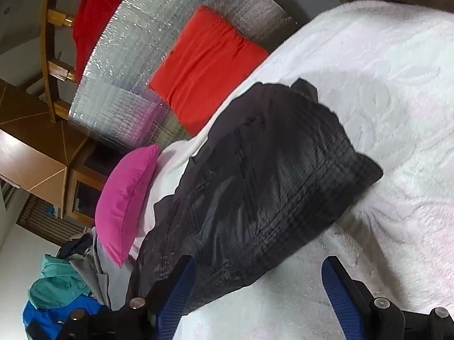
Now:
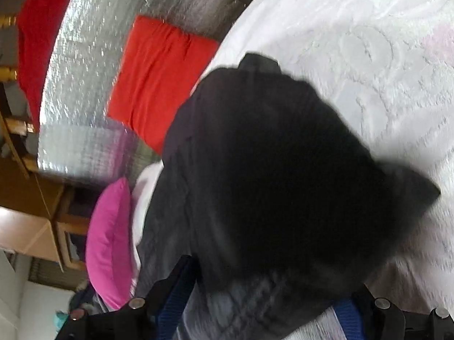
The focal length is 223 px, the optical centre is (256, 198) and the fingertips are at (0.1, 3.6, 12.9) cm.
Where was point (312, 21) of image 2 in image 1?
[348, 67]
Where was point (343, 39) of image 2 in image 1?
[362, 87]
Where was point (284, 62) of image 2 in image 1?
[321, 90]
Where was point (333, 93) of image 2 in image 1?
[347, 120]
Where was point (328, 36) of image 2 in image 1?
[354, 82]
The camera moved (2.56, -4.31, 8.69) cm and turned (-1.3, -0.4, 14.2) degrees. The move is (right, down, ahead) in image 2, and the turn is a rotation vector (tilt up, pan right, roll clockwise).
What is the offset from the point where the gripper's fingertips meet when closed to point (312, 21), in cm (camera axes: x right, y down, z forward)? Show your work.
In image 1: (348, 67)
Lens distortion: too large to triangulate
Depth by eye ≈ 15.9 cm
Right of the camera ≈ 5.5 cm
Down from the camera ≈ -17.2 cm
Offset = (right, down, depth) - fingertips = (5.5, -17.2, 15.9) - (0.1, 3.6, 12.9) = (5.4, -20.8, 3.0) cm
Would the fingertips close on that exact spot? no
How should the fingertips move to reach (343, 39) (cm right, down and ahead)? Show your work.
In image 1: (362, 87)
Lens distortion: too large to triangulate
Depth by eye ≈ 12.8 cm
Right of the camera ≈ 6.6 cm
Down from the camera ≈ -12.1 cm
Offset = (right, down, depth) - fingertips = (6.6, -12.1, 12.8) - (0.1, 3.6, 12.9) = (6.5, -15.7, -0.1) cm
Would the fingertips close on that exact spot? no
